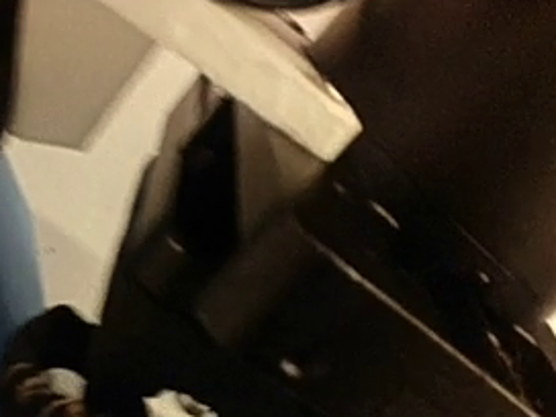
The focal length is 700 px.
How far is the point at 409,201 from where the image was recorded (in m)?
0.083

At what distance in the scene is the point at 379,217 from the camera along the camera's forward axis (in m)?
0.081

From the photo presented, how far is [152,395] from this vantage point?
0.092 m

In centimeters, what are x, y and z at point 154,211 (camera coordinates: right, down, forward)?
(-1.7, 0.0, 9.3)

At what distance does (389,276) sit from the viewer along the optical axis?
0.215ft

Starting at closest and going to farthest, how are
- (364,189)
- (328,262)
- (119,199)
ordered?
1. (328,262)
2. (364,189)
3. (119,199)

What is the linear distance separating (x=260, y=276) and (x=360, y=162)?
3.0 centimetres

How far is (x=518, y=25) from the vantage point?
7.5 centimetres

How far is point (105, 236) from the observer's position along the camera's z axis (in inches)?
9.31

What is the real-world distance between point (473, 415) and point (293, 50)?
46mm

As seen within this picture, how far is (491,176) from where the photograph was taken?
0.261 feet

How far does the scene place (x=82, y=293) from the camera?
8.74 inches

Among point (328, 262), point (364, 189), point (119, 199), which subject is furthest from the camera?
point (119, 199)

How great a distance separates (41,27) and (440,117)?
0.160 feet

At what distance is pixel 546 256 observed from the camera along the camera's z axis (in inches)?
3.30

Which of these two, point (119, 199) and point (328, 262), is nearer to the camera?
point (328, 262)

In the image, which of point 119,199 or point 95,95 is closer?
point 95,95

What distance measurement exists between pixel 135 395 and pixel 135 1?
53mm

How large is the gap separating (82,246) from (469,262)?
172 mm

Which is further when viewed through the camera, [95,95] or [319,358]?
[95,95]

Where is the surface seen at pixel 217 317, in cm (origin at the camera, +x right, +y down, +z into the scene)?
(-0.5, 1.0, 6.0)

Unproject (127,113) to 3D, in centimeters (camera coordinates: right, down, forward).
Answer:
(-5.8, -3.8, 26.7)
